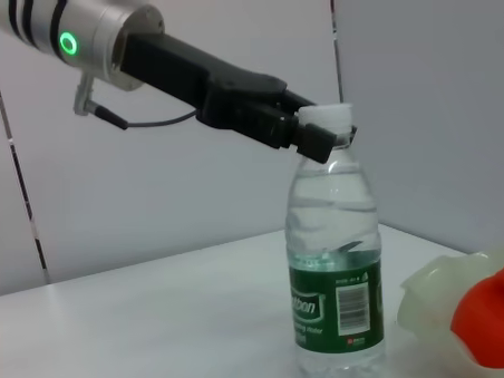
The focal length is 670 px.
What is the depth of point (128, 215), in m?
0.805
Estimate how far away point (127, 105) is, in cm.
76.9
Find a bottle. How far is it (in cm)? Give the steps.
Position in the image: (331, 217)
Edges: (289, 262), (380, 254)
Span in the image = √((380 − 289)² + (262 − 254)²) = 91 px
Real span ≈ 5.8 cm
Distance from the camera = focal length × real span / span in the image = 670 × 5.8 / 91 = 42.7 cm
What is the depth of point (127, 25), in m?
0.420
